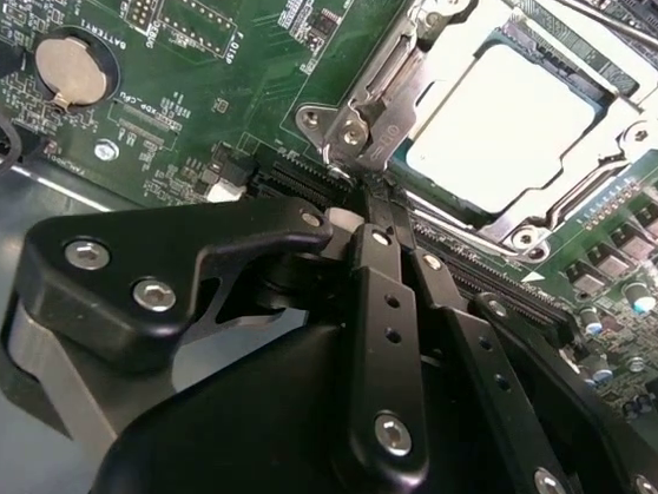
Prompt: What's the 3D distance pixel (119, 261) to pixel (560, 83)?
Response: The Euclidean distance from pixel (119, 261) to pixel (560, 83) measures 12 centimetres.

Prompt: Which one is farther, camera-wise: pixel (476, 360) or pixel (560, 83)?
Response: Ranking pixel (476, 360) and pixel (560, 83) by depth, the farther comes out as pixel (560, 83).

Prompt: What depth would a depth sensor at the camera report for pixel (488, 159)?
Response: The distance between the camera and pixel (488, 159) comes out to 14 centimetres.

